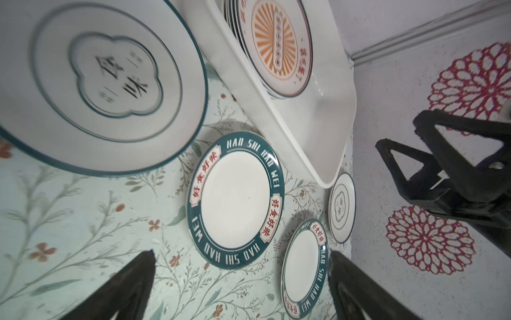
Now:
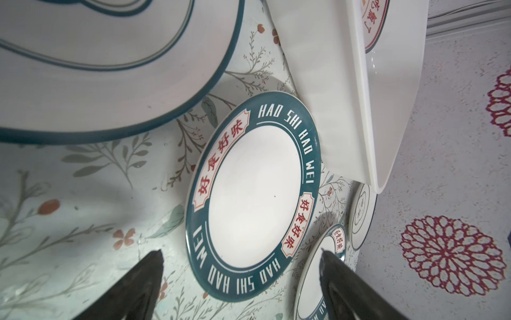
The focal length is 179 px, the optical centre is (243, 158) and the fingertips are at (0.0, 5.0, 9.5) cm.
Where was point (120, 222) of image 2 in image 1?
[152, 216]
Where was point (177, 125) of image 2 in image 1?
[178, 160]
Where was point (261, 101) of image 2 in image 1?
[227, 138]
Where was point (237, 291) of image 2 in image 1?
[226, 262]
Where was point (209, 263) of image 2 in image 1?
[204, 241]
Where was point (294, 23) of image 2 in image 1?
[241, 93]
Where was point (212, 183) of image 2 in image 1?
[201, 191]
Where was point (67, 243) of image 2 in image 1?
[128, 226]
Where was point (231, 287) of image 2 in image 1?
[221, 259]
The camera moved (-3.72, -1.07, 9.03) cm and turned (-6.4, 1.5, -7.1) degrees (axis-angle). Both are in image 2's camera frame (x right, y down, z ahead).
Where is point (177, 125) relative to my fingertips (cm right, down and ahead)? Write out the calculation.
In image 1: (178, 160)
Lens distortion: small
Corrected for the turn = (178, 160) rotated by (6.4, -1.5, 7.1) degrees = (174, 131)
Shift in y = 131 − 125 = 6 px, too small to triangulate
Depth ≈ 11.3 cm
Right of the camera = (x − centre x) × depth / focal length = (177 − 243) × 11.3 / 179 = -4.2 cm
Down from the camera = (y − centre y) × depth / focal length = (125 − 158) × 11.3 / 179 = -2.1 cm
Offset = (right, down, depth) − fingertips = (-4.2, -2.1, 11.3) − (0.0, 5.0, 9.5) = (-4.2, -7.1, 1.8) cm
Between the fingers? no
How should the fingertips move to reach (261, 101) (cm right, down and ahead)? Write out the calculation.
In image 1: (227, 138)
Lens distortion: small
Corrected for the turn = (227, 138) rotated by (6.4, -1.5, 7.1) degrees = (226, 115)
Shift in x = 226 − 261 = -35 px
Pixels from centre = 226 − 243 = -17 px
Depth = (focal length × move right − pixels from centre × move ahead) / shift = (179 × (-3.72) − (-17) × 9.03) / (-35) = (-665.88 − (-153.51)) / (-35) = -512.37 / (-35) = 14.6 cm
Right of the camera ≈ 1.5 cm
Down from the camera ≈ -4.4 cm
Offset = (right, down, depth) − fingertips = (1.5, -4.4, 14.6) − (0.0, 5.0, 9.5) = (1.5, -9.4, 5.1) cm
Between the fingers? no
